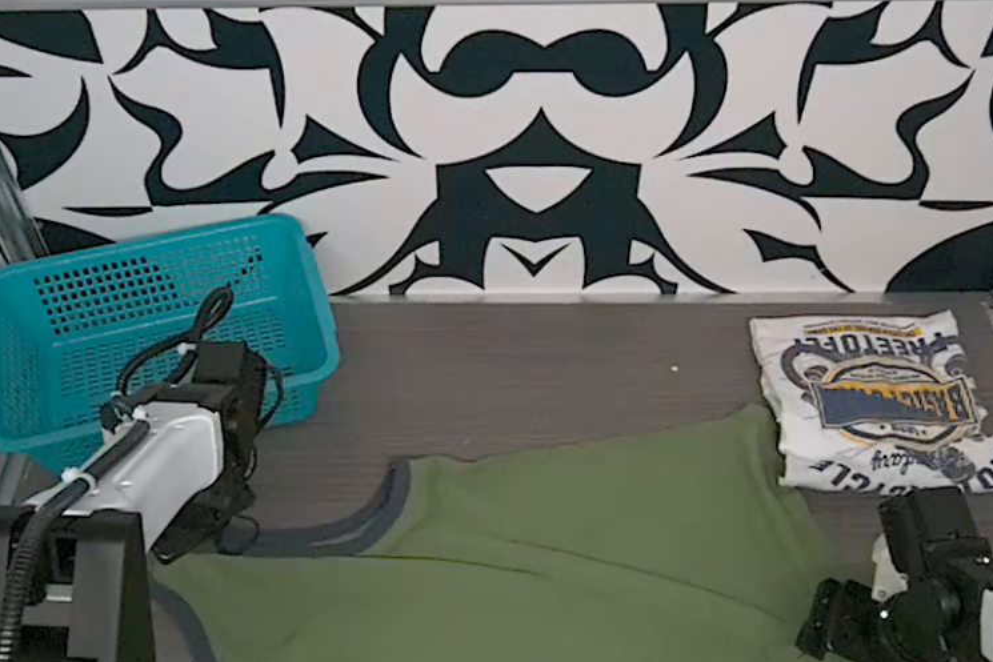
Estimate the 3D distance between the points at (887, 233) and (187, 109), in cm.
81.6
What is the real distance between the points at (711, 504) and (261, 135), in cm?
62.3
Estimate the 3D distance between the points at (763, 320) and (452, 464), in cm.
40.9
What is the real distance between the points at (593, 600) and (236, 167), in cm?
61.8
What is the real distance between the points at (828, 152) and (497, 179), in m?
0.37
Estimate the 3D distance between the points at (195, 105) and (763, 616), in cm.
78.2
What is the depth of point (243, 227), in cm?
116.4
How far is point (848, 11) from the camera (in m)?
1.00
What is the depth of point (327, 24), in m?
1.01
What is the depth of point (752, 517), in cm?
103.3
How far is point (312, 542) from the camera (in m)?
1.00
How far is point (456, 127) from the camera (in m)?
1.10
